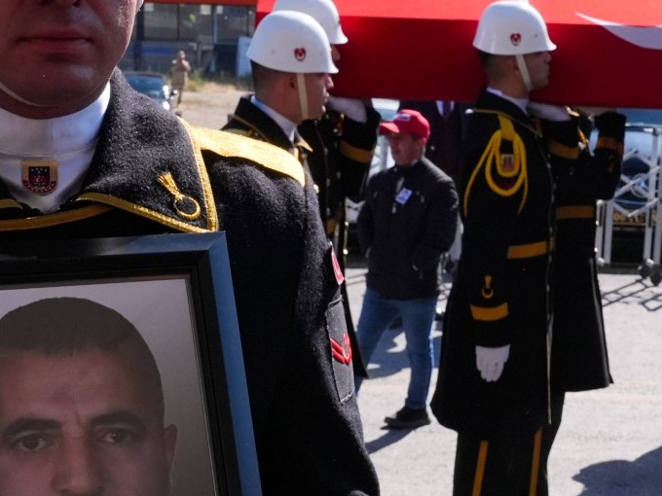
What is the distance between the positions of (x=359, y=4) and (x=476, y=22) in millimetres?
543

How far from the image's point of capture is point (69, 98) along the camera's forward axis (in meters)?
1.44

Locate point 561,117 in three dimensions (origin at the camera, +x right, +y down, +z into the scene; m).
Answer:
(1.01, -0.57, 5.65)

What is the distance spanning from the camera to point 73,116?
152cm

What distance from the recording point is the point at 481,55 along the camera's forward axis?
5.35 m

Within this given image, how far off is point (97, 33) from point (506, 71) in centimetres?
389

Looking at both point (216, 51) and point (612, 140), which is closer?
point (612, 140)

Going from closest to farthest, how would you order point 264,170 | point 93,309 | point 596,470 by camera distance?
point 93,309
point 264,170
point 596,470

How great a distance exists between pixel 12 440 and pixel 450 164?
8717 millimetres

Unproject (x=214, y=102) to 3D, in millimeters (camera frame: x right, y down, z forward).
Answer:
(-3415, -4273, 37764)

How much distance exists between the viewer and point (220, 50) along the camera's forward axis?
50.5 meters

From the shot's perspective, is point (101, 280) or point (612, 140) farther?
point (612, 140)

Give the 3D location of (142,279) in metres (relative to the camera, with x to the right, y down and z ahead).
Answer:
(-0.19, 0.03, 1.32)

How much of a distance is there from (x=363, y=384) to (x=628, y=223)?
5.69m

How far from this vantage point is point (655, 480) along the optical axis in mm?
6660

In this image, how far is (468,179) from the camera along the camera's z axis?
5212 mm

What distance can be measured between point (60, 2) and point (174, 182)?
255mm

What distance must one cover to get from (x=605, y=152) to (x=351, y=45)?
1302mm

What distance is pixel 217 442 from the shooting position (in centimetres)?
133

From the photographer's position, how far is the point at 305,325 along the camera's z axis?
5.15 ft

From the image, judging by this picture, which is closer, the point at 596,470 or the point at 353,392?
the point at 353,392

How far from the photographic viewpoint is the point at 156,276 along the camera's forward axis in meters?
1.33

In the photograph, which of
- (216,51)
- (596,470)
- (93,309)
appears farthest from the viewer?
(216,51)
